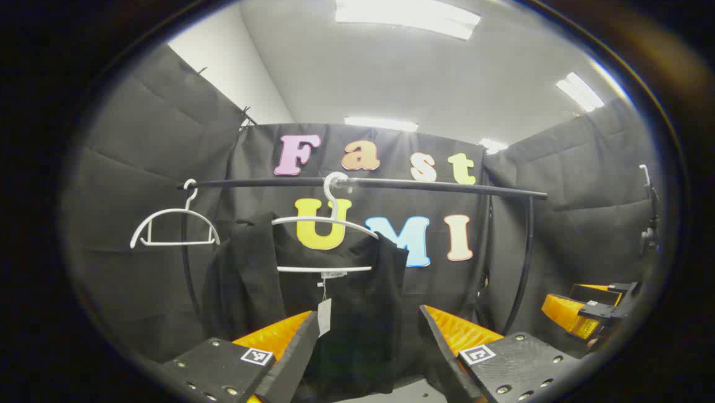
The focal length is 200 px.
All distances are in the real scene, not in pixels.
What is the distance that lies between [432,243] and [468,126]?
120.84 inches

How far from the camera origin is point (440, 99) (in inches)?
100.06

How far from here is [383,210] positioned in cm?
116.9

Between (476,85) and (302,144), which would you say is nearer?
(302,144)

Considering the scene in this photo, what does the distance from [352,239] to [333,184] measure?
81.4cm

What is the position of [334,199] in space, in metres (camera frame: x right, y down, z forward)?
(-0.046, -0.006, 0.392)

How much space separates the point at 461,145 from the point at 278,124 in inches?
57.67

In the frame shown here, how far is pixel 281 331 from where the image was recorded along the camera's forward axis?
4.02 inches

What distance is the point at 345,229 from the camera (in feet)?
3.897

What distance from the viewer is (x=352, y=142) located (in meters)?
1.455

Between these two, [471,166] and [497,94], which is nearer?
[471,166]

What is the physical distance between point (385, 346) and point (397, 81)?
3.278 m

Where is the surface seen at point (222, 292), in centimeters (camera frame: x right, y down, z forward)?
(-20.8, 15.1, 21.8)

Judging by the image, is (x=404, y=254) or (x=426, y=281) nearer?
(x=404, y=254)

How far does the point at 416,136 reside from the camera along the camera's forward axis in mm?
1280

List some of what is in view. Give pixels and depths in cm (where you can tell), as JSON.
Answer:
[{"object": "white hanger", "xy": [325, 220]}, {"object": "black garment", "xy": [341, 309], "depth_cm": 39.4}, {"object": "rail", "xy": [403, 185], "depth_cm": 39.3}]

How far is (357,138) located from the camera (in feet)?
4.783

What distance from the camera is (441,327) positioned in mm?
99
